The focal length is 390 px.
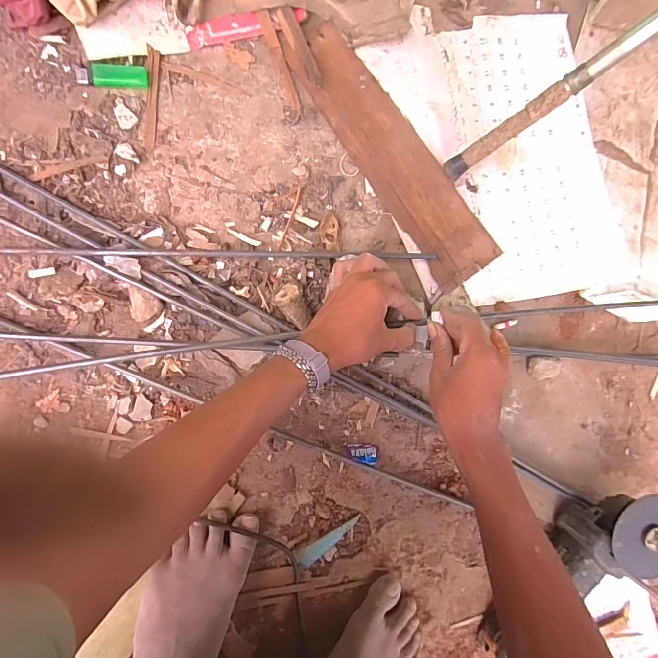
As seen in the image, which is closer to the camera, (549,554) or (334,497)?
(549,554)

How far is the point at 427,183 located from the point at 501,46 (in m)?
0.258

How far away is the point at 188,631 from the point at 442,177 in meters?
0.621

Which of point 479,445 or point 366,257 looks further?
point 366,257

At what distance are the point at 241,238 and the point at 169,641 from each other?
17.89 inches

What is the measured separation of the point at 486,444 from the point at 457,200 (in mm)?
341

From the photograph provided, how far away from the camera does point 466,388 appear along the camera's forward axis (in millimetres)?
368

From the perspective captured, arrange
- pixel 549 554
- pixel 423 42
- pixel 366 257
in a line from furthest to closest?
1. pixel 423 42
2. pixel 366 257
3. pixel 549 554

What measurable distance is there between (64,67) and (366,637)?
0.778 m

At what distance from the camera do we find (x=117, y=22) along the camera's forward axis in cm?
48.4

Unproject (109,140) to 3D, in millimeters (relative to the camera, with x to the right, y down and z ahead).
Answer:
(-272, -234, 485)

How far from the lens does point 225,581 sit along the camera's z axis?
0.440 metres

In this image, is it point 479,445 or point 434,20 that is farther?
point 434,20

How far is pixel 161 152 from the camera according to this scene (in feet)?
1.629

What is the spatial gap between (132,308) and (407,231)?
0.365 metres

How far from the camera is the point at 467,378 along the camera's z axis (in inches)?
14.48

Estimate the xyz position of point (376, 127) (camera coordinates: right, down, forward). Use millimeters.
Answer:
(65, -273, 530)

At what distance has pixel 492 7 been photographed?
0.590 metres

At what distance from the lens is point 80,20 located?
18.17 inches

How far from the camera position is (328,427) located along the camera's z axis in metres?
0.506

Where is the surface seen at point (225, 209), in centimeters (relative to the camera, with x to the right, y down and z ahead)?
(-13.3, -15.3, 50.2)

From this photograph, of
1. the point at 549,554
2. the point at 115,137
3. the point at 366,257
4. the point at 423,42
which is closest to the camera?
the point at 549,554

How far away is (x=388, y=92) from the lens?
21.45 inches
